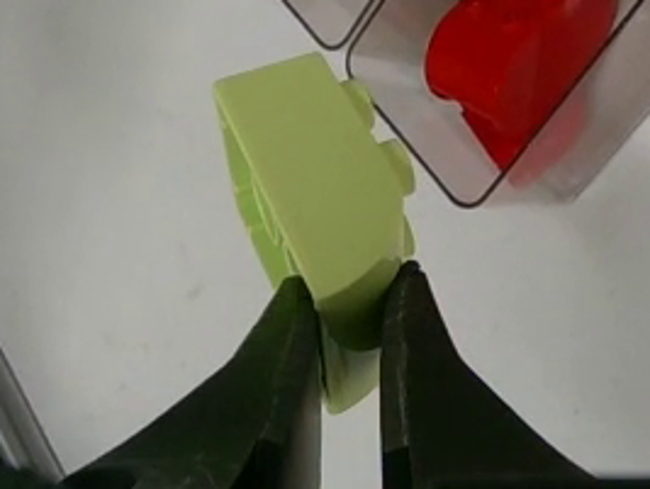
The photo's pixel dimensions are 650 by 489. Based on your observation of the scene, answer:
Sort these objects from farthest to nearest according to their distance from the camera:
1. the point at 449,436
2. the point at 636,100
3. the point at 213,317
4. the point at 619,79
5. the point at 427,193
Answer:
the point at 213,317, the point at 427,193, the point at 636,100, the point at 619,79, the point at 449,436

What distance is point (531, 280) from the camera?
0.354m

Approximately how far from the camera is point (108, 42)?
53.6cm

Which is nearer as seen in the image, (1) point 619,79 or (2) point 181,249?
(1) point 619,79

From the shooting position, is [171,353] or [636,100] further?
[171,353]

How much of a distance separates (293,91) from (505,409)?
8.0 cm

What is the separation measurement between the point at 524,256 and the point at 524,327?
26mm

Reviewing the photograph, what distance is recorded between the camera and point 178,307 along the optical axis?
499 mm

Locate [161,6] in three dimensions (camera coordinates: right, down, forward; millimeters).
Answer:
(-85, -125, 502)

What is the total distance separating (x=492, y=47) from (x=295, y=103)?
15.9 centimetres

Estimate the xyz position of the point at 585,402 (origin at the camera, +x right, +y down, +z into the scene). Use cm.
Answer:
(9.3, 5.6, 34.1)

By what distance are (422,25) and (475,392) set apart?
0.270m

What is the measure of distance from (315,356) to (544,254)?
0.255 meters

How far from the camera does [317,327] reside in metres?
0.118

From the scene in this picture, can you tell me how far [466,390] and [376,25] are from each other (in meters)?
0.251

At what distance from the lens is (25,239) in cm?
60.0

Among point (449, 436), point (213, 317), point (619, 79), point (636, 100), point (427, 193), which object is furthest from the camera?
point (213, 317)

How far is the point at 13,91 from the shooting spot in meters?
0.606

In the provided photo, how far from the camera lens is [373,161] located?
0.150 metres

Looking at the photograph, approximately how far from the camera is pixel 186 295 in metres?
0.494

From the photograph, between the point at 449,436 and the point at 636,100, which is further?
the point at 636,100

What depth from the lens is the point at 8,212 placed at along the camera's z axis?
61.4cm

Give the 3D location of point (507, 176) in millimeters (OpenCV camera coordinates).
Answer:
(56, -21, 293)
